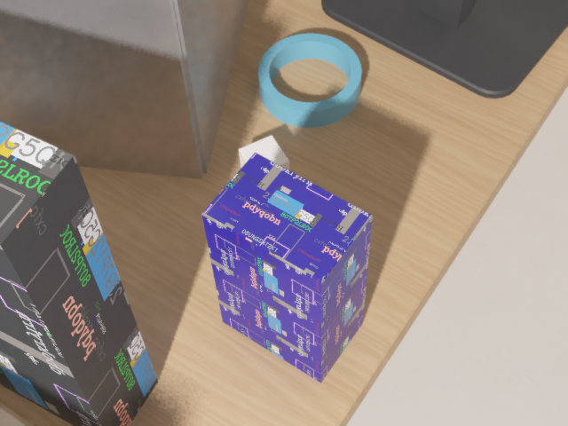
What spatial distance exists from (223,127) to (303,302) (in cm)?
28.3

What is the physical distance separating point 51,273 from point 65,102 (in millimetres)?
293

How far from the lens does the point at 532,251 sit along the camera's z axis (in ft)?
5.47

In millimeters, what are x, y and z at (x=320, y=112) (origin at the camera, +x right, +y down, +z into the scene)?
(33, -91, 828)

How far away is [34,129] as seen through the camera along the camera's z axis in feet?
2.60

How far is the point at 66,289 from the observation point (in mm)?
516

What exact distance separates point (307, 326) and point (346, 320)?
0.168 ft

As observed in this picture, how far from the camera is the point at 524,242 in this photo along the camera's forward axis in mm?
1678

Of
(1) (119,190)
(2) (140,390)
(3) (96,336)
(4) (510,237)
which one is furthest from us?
(4) (510,237)

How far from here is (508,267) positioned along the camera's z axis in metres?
1.65

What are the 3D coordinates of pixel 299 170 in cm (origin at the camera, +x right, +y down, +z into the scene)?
(1.4, -3.8, 81.9)

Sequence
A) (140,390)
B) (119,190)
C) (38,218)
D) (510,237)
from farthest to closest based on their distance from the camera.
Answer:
(510,237), (119,190), (140,390), (38,218)

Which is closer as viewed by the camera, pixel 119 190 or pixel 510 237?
pixel 119 190

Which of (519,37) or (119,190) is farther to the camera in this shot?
(519,37)

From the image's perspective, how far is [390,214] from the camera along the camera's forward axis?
791 millimetres

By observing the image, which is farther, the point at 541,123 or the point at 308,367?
the point at 541,123

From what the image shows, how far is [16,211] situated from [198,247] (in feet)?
1.11

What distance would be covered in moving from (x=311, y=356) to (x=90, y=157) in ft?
0.93

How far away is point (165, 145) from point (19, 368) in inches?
9.33

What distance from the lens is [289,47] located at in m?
0.87

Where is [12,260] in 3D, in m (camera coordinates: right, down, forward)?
(-0.134, 0.024, 0.454)

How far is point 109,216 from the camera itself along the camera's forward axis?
799mm

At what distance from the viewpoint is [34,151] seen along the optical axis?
0.47 meters
